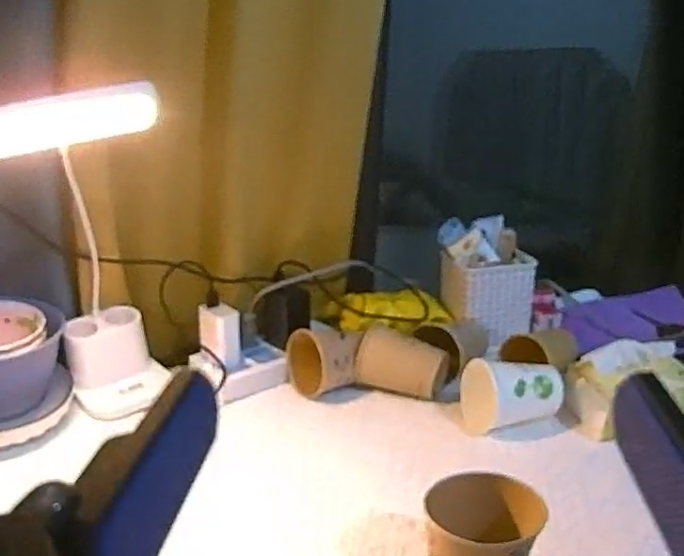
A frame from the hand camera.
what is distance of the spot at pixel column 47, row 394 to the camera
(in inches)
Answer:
about 20.1 in
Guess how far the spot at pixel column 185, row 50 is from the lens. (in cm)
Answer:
about 54.9 cm
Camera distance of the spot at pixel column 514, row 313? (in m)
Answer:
about 0.693 m
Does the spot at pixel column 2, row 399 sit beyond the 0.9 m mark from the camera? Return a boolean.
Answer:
false
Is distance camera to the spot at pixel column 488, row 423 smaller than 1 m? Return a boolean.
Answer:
true
